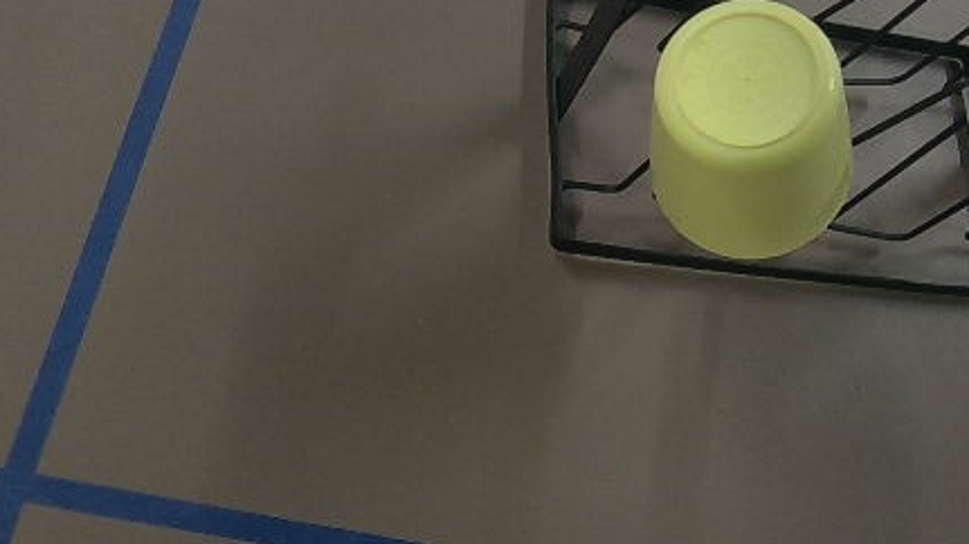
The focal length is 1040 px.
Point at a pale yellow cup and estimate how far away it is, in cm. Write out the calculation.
Position in the image: (747, 115)
Endpoints: (653, 129), (848, 129)
Apparent span = 848 - 653 = 195 px
Physical span ≈ 6.2 cm
Distance from the camera = focal length × physical span / apparent span = 1040 × 6.2 / 195 = 33.1 cm
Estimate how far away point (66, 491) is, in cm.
37.1
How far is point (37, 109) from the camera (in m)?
0.408
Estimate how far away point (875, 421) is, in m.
0.474
